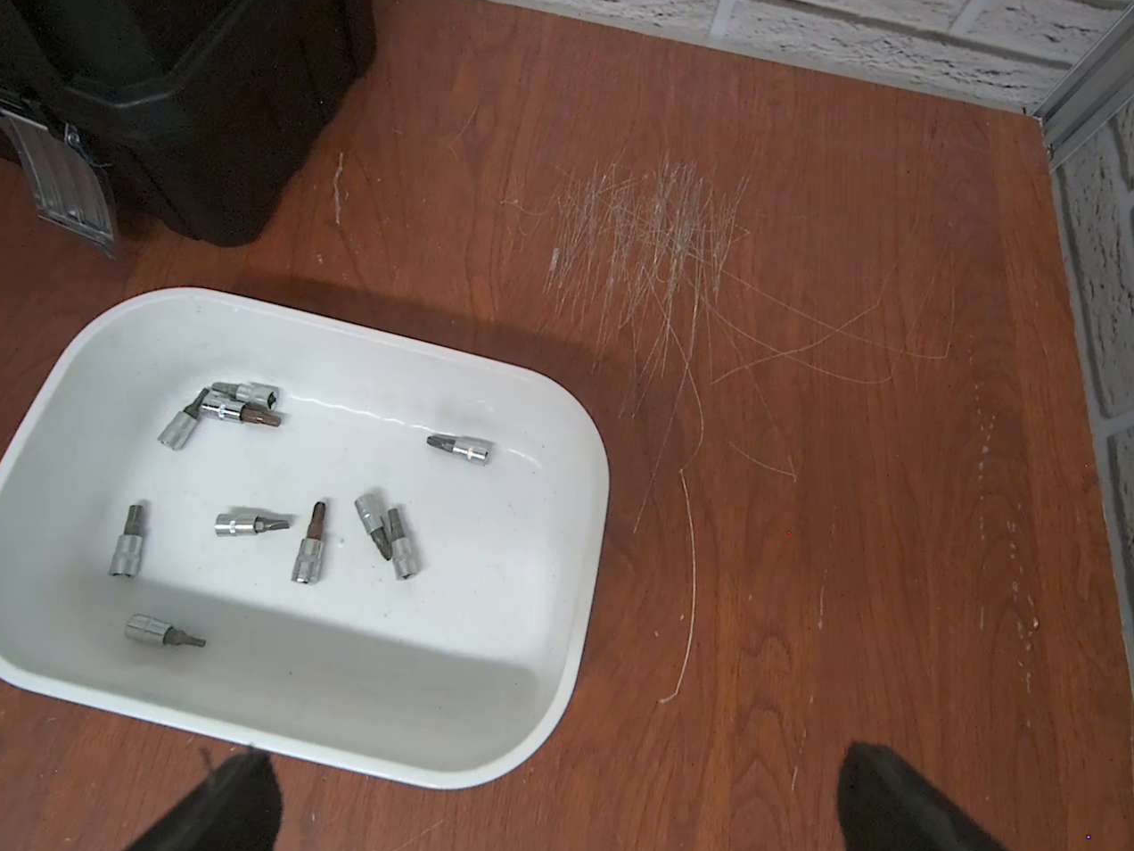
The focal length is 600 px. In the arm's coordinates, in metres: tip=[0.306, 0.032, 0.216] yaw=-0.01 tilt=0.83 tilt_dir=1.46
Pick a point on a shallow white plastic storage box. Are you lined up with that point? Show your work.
Shallow white plastic storage box: pixel (381, 675)
Going straight down, the gripper lands at: (522, 731)
Gap right in the picture ≈ -0.065 m
Gap up in the picture ≈ 0.019 m
Picture right, in the arm's axes = (cos(yaw), sin(yaw)) = (cos(-0.01), sin(-0.01)) = (1.000, -0.010)
Picture up, in the arm's axes = (-sin(yaw), cos(yaw)) = (0.010, 1.000)
Move = gap right × picture right + gap up × picture up = -0.065 × (1.000, -0.010) + 0.019 × (0.010, 1.000) = (-0.065, 0.020) m
Target = tip + move = (0.306, 0.032) + (-0.065, 0.020) = (0.241, 0.052) m
Distance to move = √((-0.065)² + 0.020²) = 0.068 m
Lined up (within 0.02 m)? 0.068 ≥ 0.02, so no
